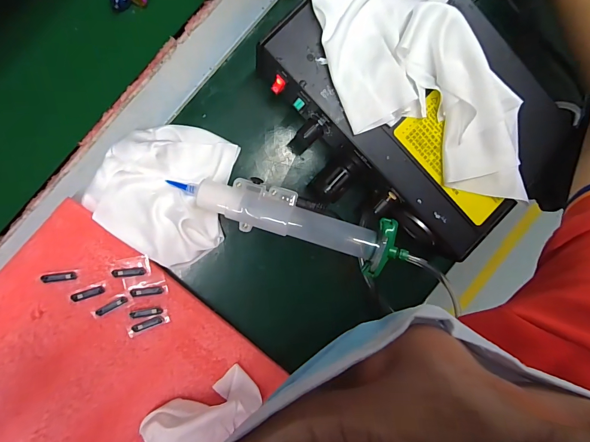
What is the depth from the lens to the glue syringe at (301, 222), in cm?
28.4
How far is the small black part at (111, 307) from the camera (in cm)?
29.1
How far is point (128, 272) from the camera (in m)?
0.289
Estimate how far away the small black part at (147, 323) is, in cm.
29.6
